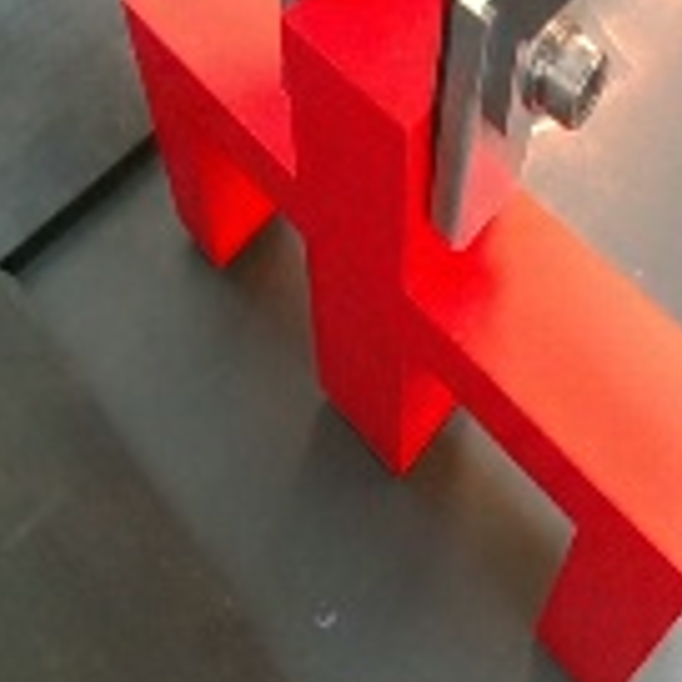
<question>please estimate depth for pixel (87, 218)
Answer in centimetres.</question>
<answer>~25.2 cm.</answer>
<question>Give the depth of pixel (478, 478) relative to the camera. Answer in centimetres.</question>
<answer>~20.8 cm.</answer>
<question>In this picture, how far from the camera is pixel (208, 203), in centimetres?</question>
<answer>~22.5 cm.</answer>
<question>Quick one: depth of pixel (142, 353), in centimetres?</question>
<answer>~23.0 cm.</answer>
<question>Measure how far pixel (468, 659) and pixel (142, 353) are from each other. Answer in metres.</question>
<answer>~0.111 m.</answer>
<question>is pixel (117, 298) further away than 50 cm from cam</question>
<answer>No.</answer>
